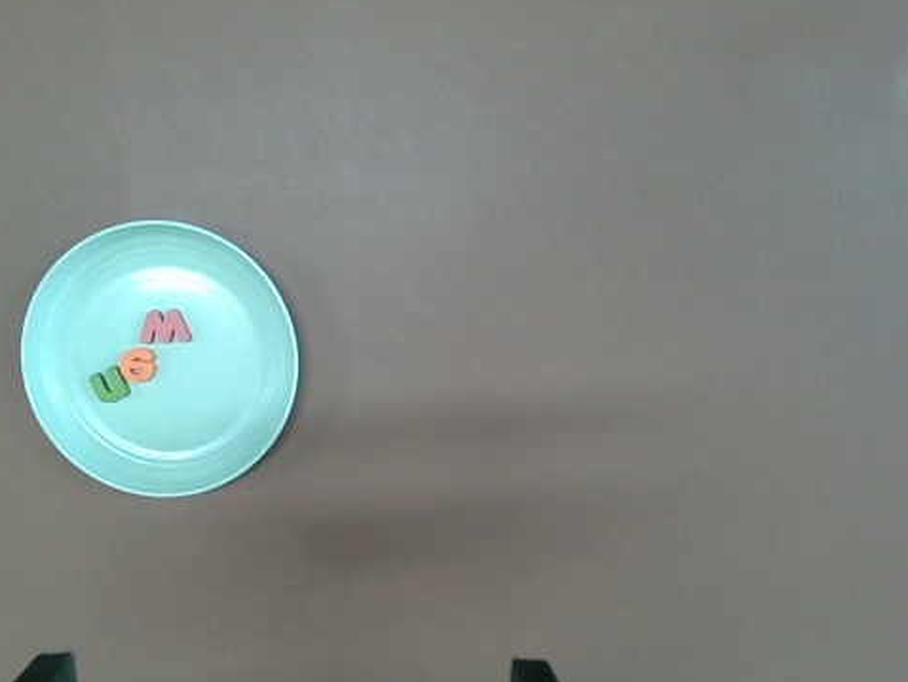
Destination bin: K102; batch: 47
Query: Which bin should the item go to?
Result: Bin K102
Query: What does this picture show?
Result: It shows a round turquoise plate holding three small colourful character-shaped pieces on a plain grey-brown surface.
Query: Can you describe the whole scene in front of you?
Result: A light turquoise plate sits on the left side of a plain grey-brown surface, with a reddish, an orange and a green character-shaped piece on it. The rest of the surface is empty apart from some soft shadows. Two dark tips, likely your gripper's fingers, show at the bottom edge.
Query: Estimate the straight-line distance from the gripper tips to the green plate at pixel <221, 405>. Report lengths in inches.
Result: 15.6
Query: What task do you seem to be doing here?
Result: You seem to be picking up or placing small character-shaped pieces on a plate.
